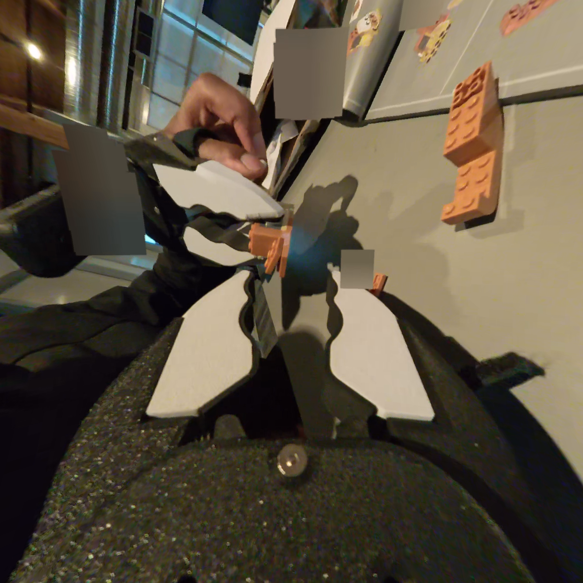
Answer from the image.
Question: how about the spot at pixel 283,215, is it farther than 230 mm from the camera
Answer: nope

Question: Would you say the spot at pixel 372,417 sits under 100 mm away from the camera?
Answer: yep

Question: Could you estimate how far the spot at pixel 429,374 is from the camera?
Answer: Around 73 mm.

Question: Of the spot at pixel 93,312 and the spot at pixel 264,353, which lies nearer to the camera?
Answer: It's the spot at pixel 93,312.

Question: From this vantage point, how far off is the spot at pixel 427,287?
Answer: 132 mm or so.

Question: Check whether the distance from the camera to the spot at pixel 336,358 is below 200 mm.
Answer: yep

